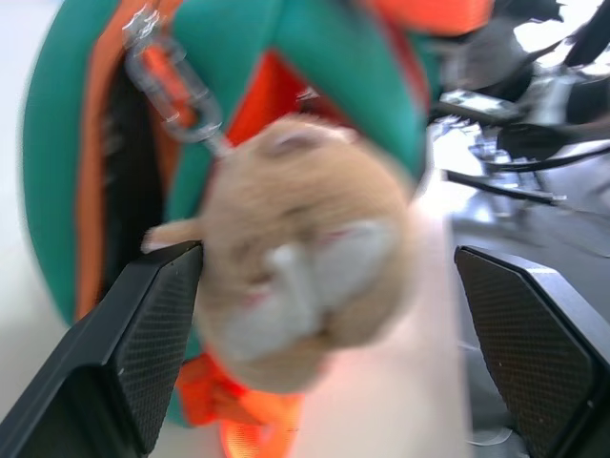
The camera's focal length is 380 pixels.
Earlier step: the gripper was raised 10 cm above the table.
Question: How far away from the viewer does the spot at x=137, y=33 sit?
Answer: Around 10.3 cm.

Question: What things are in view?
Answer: Tan plush, metal clip, green and orange bag-like item, pale surface

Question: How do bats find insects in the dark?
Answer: Many bats use echolocation, making calls and listening for the echoes.

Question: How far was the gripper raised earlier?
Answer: 10 cm

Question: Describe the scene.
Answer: A blurry tan plush with a metal clip beside it rests against a green and orange item on a pale surface. Two black gripper fingers reach in from the bottom corners. Dark, out-of-focus objects and cables are in the background on the right.

Question: Give me the direct distance from the spot at x=325, y=237 to the metal clip at x=175, y=90.
Answer: Around 5.7 cm.

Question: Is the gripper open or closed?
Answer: Open

